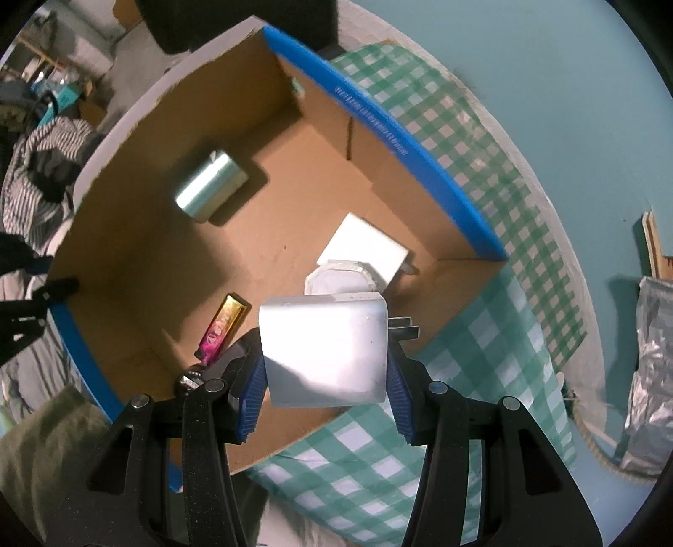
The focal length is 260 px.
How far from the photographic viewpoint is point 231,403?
0.068 metres

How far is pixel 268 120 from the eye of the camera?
0.220 m

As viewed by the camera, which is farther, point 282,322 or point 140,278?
point 140,278

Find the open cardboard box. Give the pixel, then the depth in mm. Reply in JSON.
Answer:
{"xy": [295, 126], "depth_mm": 220}

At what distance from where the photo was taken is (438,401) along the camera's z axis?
6.5 centimetres

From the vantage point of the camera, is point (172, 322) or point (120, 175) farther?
point (172, 322)

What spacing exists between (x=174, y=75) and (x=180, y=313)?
12.13 inches

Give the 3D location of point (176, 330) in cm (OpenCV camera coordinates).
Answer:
(-15.5, 5.9, 23.1)

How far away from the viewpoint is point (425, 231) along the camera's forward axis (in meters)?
0.189

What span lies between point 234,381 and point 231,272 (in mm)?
163

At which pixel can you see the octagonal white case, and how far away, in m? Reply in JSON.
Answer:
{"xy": [341, 280], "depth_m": 0.174}

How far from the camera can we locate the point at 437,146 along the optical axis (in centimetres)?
54.0

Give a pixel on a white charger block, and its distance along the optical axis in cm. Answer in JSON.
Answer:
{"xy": [324, 349], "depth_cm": 9.4}

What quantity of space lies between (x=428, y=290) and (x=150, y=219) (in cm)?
25.8

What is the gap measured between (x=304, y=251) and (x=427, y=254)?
4.29 inches

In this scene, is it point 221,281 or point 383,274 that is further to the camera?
point 221,281

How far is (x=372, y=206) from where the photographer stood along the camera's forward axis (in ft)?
0.721

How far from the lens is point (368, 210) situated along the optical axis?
220 mm

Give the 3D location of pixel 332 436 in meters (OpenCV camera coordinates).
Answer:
(0.006, 0.171, 0.230)

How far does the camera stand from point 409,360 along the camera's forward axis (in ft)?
0.298

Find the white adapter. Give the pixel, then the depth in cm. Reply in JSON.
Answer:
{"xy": [366, 248], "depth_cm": 19.3}
